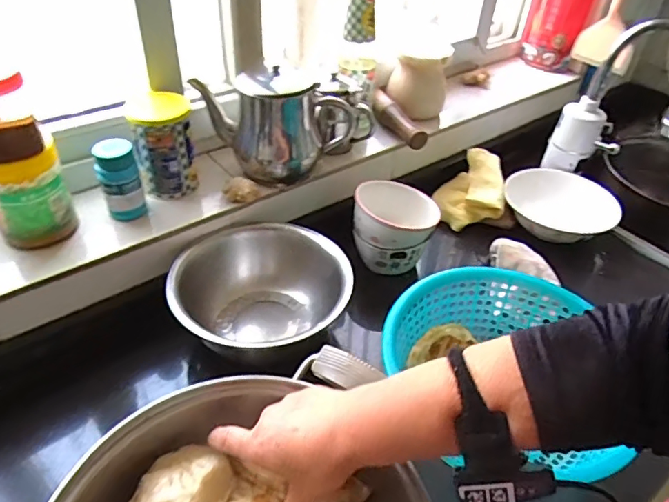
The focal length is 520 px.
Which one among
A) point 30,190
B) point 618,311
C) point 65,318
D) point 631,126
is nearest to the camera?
point 618,311

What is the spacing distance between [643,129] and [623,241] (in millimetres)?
533

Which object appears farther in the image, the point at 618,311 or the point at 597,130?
the point at 597,130

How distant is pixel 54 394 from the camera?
0.723 m

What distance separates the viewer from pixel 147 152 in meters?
0.633

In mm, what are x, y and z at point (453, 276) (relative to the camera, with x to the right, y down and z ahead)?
(146, 31, 634)

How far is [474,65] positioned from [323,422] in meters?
0.839

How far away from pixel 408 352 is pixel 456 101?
1.780 ft

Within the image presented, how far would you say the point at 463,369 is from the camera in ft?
1.185

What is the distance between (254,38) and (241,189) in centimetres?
22.9

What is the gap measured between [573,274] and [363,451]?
0.596 metres

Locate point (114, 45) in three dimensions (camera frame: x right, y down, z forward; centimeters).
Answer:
(-27.8, -25.9, 65.2)

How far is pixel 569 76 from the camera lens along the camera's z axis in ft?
3.503

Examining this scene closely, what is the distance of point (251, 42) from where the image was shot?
0.731m

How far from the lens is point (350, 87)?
0.718m

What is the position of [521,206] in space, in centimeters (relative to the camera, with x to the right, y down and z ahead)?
(31.0, -7.4, 85.5)

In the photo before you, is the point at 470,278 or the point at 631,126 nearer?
the point at 470,278

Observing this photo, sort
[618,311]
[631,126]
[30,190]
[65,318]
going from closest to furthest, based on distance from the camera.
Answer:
[618,311] → [30,190] → [65,318] → [631,126]

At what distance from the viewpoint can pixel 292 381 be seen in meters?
0.486

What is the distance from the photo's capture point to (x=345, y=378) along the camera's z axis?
498 millimetres

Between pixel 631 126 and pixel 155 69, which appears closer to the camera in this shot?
pixel 155 69

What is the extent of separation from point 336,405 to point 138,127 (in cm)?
41.0

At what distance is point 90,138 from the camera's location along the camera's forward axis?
2.067ft
